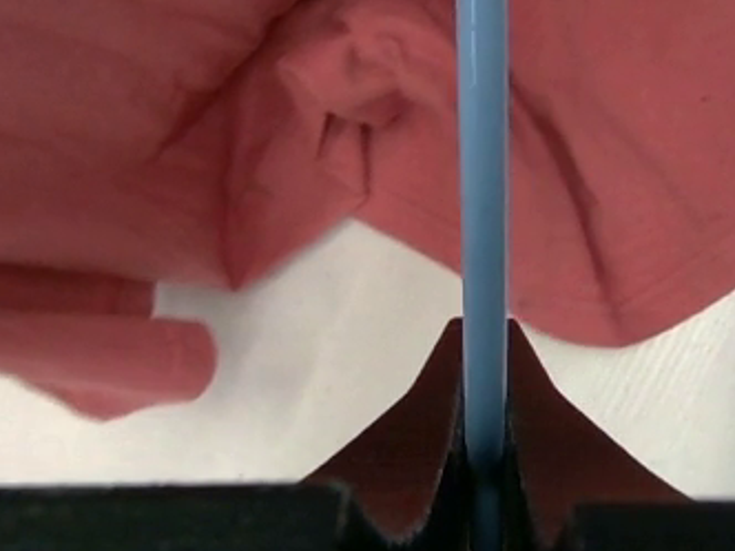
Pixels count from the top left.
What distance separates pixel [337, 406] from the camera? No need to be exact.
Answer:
44 cm
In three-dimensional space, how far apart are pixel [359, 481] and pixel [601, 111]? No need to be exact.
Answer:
32 cm
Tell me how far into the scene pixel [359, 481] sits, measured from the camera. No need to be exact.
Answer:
9 cm
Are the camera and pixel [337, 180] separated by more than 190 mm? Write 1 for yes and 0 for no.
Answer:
1
